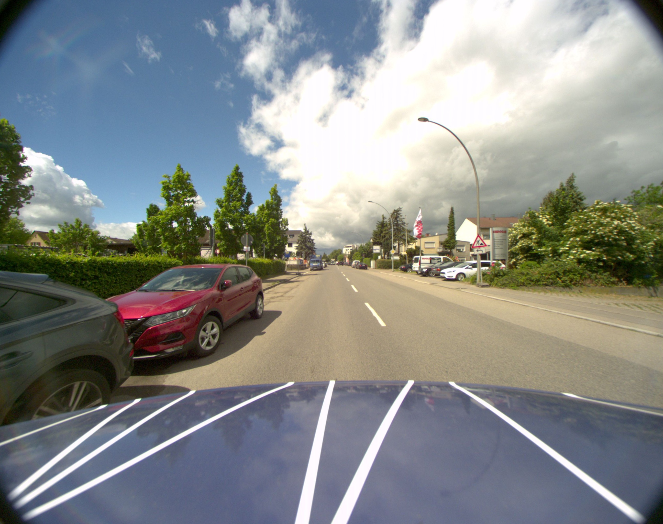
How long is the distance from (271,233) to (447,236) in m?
39.2

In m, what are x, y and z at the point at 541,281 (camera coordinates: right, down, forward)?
(10.64, 0.87, 11.87)

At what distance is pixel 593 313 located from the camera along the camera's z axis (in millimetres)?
6941

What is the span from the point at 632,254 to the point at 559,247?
2730 millimetres

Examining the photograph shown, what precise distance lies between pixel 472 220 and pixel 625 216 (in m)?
49.8

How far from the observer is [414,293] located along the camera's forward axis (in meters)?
11.8

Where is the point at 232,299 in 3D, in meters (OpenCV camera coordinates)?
(-2.16, 0.74, 5.01)

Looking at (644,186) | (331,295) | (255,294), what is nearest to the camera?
(255,294)

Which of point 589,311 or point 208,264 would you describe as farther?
point 208,264

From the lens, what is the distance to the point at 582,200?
29.0 m

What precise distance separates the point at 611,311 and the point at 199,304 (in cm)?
1118

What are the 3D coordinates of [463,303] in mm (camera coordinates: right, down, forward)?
(5144, 1507, 9154)

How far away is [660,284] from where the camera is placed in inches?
472

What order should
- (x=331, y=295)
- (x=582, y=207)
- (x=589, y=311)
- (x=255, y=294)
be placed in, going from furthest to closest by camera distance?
(x=582, y=207), (x=331, y=295), (x=589, y=311), (x=255, y=294)

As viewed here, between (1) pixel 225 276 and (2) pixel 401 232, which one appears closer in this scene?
(1) pixel 225 276

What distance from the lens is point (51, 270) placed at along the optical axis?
5.72 m

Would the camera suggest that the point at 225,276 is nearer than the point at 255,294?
Yes

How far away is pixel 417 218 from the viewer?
2871 centimetres

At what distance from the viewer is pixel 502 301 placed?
30.3 ft

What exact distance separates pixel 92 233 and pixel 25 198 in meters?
38.6

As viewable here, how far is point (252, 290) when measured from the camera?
6.20 meters

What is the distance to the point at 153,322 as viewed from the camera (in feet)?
11.0

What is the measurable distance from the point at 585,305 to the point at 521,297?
6.58ft
